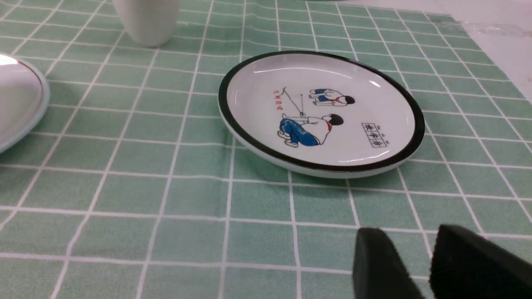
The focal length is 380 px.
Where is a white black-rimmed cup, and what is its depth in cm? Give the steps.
Position in the image: (145, 20)
Opposite edges: (122, 23), (176, 23)
Size in the image = 176 − 122 = 54 px
Physical size ≈ 5.8 cm
Distance = focal length × physical size ÷ size in the image = 380 × 5.8 ÷ 54 = 40.8 cm
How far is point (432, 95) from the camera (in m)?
0.431
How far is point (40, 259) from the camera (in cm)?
23.4
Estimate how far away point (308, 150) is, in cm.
32.9
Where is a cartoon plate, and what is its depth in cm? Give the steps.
Position in the image: (320, 112)
Opposite edges: (218, 93), (423, 136)
Size in the image = √((423 − 218)² + (136 − 93)²) = 209 px
Physical size ≈ 18.7 cm
Distance = focal length × physical size ÷ size in the image = 380 × 18.7 ÷ 209 = 34.0 cm
